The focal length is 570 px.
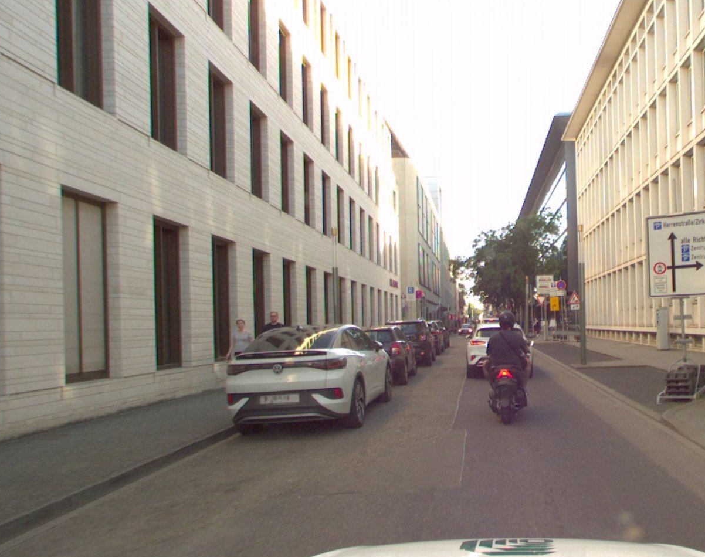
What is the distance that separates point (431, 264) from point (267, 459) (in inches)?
2656

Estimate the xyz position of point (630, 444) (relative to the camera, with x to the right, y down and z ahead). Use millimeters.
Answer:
(3442, 2042, 6385)

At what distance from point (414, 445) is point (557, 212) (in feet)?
180

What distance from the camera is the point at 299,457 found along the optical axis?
7070mm

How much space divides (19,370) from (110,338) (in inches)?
86.4

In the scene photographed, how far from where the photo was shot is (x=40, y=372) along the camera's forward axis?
9.43 metres

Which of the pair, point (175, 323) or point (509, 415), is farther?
point (175, 323)

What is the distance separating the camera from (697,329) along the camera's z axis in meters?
17.2

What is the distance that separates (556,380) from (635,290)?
15256 mm

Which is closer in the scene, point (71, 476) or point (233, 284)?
point (71, 476)

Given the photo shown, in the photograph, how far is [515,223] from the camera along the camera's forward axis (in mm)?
60412

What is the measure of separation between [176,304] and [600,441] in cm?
981

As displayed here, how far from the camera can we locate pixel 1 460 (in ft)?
24.8

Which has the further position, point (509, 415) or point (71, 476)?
point (509, 415)

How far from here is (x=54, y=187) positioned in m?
9.99

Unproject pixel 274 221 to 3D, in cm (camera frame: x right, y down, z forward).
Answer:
(-212, -169, 1895)

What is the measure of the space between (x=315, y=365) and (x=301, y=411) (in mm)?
645

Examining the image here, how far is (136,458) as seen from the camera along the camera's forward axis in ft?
23.7

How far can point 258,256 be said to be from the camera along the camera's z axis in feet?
60.4

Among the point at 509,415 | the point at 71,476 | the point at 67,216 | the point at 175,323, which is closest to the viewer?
the point at 71,476

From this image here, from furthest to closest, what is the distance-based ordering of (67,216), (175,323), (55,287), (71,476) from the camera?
(175,323)
(67,216)
(55,287)
(71,476)

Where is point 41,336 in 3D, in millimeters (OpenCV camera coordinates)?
(-4220, 875, 9519)

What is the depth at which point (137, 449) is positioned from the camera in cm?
779
